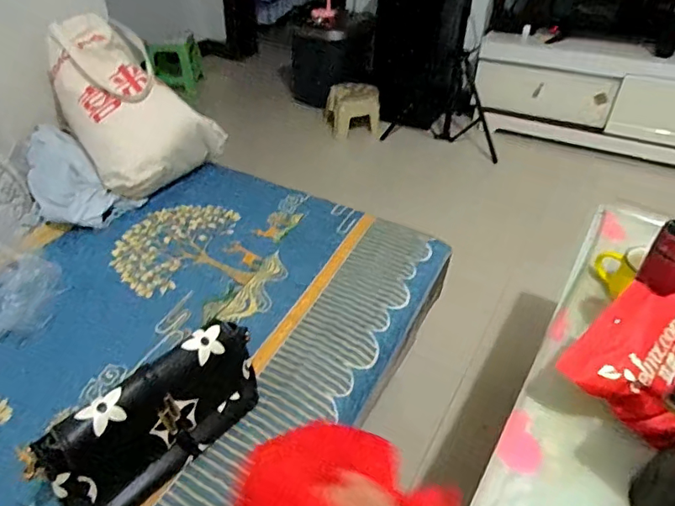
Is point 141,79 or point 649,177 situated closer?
point 141,79

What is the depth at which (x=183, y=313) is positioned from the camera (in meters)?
0.890

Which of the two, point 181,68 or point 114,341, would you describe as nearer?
point 114,341

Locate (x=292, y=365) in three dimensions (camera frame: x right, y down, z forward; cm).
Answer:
(-7.5, 18.1, 81.0)

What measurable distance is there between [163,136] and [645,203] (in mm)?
2088

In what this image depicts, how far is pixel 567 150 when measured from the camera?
233.3 centimetres

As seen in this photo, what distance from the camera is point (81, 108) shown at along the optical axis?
1029 mm

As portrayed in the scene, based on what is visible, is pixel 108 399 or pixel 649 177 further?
pixel 649 177

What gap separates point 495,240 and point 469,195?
253 mm

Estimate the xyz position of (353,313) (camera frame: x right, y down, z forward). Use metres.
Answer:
(0.026, 0.108, 0.907)

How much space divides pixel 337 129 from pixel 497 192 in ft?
2.701

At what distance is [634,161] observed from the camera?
88.44 inches

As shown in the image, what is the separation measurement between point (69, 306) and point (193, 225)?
30.9 cm

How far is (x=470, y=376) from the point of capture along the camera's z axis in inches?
52.39

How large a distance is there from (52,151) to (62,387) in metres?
0.591

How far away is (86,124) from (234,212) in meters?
0.383

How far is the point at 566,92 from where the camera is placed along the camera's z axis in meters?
2.261

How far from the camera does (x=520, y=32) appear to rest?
91.81 inches

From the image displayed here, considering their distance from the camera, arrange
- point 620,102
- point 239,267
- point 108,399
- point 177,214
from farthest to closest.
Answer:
point 620,102
point 177,214
point 239,267
point 108,399

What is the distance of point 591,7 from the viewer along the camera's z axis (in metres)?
2.163

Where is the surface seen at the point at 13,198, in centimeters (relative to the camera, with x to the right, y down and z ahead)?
(-66.6, -11.1, 96.1)

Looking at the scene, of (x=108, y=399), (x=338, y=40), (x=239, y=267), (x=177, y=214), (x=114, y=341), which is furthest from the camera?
(x=338, y=40)

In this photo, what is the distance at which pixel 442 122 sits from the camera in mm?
2364
